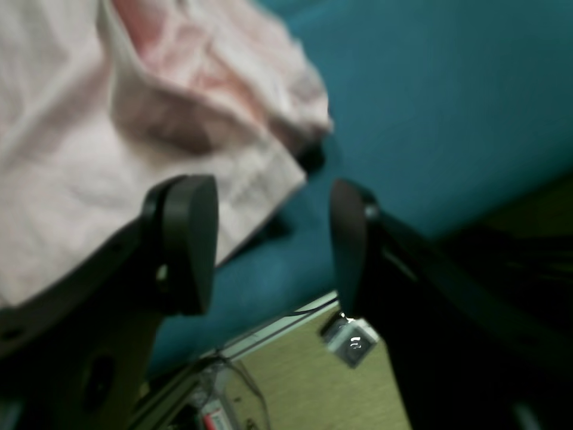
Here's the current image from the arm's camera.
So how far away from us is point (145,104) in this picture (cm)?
approx. 18.3 cm

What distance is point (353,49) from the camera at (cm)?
approx. 20.9 cm

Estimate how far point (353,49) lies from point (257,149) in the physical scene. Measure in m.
approx. 0.091 m

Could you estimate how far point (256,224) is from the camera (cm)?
approx. 18.4 cm

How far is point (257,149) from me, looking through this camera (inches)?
approx. 7.5 in

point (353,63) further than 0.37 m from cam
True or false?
false

